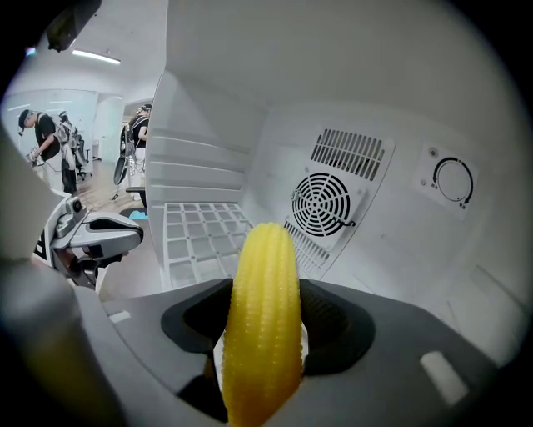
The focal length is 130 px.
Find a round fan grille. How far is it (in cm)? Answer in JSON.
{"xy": [329, 204], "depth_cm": 13.9}
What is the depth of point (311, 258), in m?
0.17
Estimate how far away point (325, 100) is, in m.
0.13
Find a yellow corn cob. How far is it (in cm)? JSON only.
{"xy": [261, 322], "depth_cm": 6.9}
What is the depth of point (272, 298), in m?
0.08
